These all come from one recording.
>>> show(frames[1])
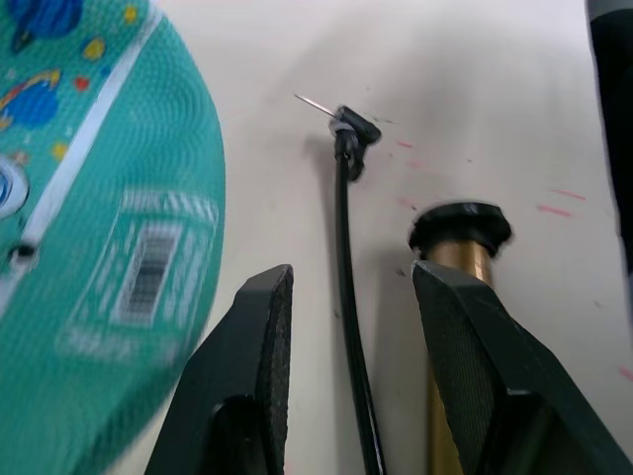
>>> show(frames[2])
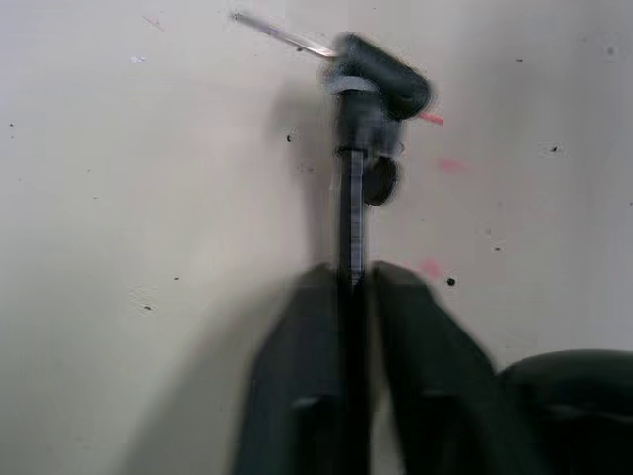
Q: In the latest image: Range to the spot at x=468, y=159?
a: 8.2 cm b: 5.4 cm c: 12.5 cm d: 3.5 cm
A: c
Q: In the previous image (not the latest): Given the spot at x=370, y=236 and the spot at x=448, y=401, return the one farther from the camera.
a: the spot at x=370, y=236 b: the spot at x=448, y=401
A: a
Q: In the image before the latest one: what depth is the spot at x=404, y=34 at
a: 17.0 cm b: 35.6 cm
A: b
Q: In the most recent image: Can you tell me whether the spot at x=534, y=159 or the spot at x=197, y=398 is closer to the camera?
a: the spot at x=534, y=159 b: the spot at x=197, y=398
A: b
